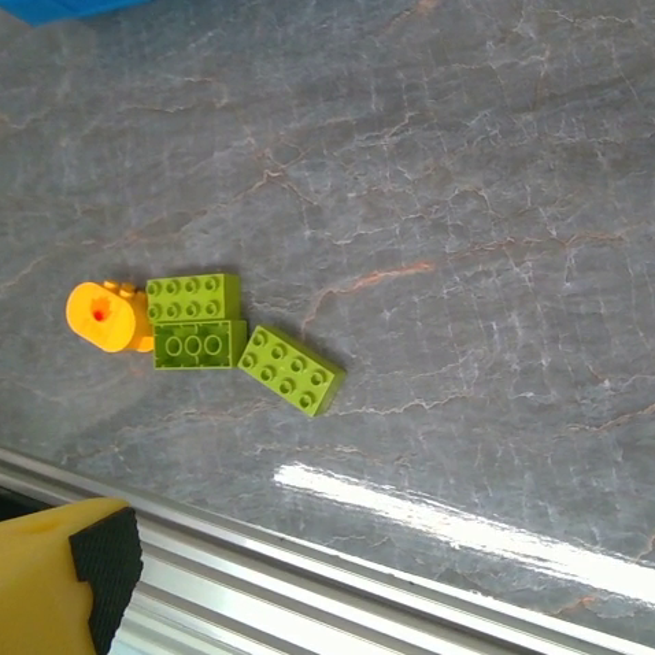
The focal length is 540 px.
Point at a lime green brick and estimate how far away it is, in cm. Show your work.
Location: (192, 345)
Edges: (200, 322), (200, 369)
Size in pixels = 369 - 322 = 47 px
Physical size ~ 3.2 cm
Distance from the camera = focal length * physical size / size in pixels = 540 * 3.2 / 47 = 36.8 cm
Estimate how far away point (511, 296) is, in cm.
31.7
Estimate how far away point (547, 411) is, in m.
0.31
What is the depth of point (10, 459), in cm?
44.1
